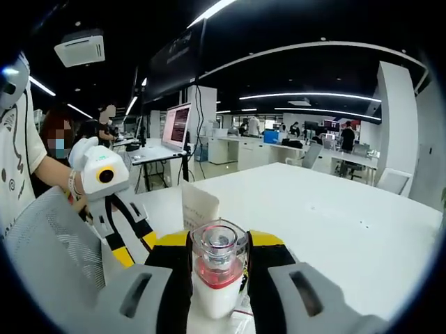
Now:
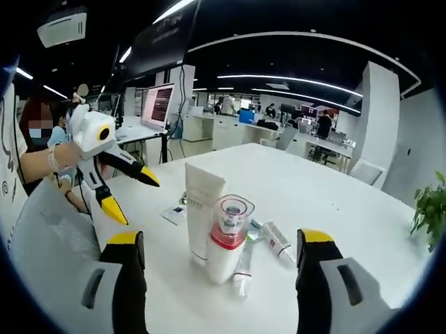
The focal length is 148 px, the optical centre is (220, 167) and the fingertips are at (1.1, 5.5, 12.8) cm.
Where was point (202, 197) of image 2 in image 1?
[196, 218]
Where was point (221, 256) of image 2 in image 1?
[211, 294]
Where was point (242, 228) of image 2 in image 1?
[233, 262]
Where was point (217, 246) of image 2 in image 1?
[204, 285]
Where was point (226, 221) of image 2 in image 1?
[211, 256]
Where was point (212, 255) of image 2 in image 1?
[203, 291]
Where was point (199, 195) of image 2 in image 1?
[194, 216]
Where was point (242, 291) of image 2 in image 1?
[239, 330]
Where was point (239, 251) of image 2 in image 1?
[236, 287]
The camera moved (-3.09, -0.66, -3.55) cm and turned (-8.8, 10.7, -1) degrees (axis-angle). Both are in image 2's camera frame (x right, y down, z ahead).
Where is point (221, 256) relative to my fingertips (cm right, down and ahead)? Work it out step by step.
Match in image 1: (211, 294)
Lens distortion: large, but it mostly cancels out here
Without the rotation = (211, 294) rotated by (8.8, -10.7, 1) degrees = (183, 261)
Parallax in x = 183 - 221 = -38 px
Pixels from centre = 183 - 220 = -37 px
Depth = (focal length · move right - pixels from centre · move ahead) / parallax = (148 · (-3.09) - (-37) · (-3.55)) / (-38) = (-457.32 - 131.35) / (-38) = -588.67 / (-38) = 15.5 cm
Right of the camera ≈ 0.2 cm
Down from the camera ≈ 10.8 cm
Offset = (right, down, depth) - fingertips = (0.2, 10.8, 15.5) - (1.1, 5.5, 12.8) = (-0.9, 5.3, 2.7) cm
Between the fingers? no
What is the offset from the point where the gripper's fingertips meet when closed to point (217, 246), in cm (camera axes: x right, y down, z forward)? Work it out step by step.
Match in image 1: (204, 285)
Lens distortion: large, but it mostly cancels out here
Without the rotation = (204, 285) rotated by (8.8, -10.7, 1) degrees = (176, 255)
Parallax in x = 176 - 217 = -41 px
Pixels from centre = 176 - 220 = -44 px
Depth = (focal length · move right - pixels from centre · move ahead) / parallax = (148 · (-3.09) - (-44) · (-3.55)) / (-41) = (-457.32 - 156.2) / (-41) = -613.52 / (-41) = 15.0 cm
Right of the camera ≈ -0.3 cm
Down from the camera ≈ 9.0 cm
Offset = (right, down, depth) - fingertips = (-0.3, 9.0, 15.0) - (1.1, 5.5, 12.8) = (-1.4, 3.5, 2.2) cm
Between the fingers? no
